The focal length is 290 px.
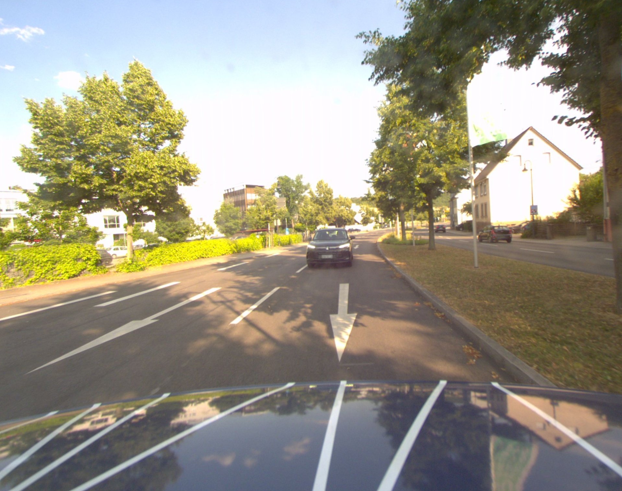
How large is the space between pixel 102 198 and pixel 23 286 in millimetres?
3649

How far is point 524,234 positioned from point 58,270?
3178 cm

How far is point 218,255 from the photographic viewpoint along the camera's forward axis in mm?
19779

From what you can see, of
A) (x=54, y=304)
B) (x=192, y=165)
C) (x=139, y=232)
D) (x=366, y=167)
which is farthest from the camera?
(x=139, y=232)

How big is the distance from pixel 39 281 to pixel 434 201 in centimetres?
1757

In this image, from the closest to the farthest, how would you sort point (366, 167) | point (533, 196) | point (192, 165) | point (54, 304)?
point (54, 304), point (192, 165), point (366, 167), point (533, 196)

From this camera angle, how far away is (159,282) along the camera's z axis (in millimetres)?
11186

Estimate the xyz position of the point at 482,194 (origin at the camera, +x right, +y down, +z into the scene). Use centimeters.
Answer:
(2328, -692, 3704)

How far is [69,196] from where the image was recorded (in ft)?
42.5

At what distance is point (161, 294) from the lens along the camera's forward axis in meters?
9.02

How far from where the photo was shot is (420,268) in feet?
33.8

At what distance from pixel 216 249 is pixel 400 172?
41.4 feet

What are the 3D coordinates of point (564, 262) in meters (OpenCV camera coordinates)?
(10.28, 0.68, 10.81)

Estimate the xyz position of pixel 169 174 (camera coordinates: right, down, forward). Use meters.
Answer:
(-6.26, -3.22, 14.07)

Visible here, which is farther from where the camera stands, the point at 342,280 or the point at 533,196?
the point at 533,196

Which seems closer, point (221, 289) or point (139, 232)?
point (221, 289)

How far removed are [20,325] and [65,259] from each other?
6.17m

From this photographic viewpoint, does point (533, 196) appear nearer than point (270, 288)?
No

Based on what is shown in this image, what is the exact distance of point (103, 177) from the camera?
44.1ft

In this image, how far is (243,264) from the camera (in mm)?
16221

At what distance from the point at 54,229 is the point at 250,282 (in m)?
17.9

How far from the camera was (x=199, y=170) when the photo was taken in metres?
13.7

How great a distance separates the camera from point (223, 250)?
65.9 ft
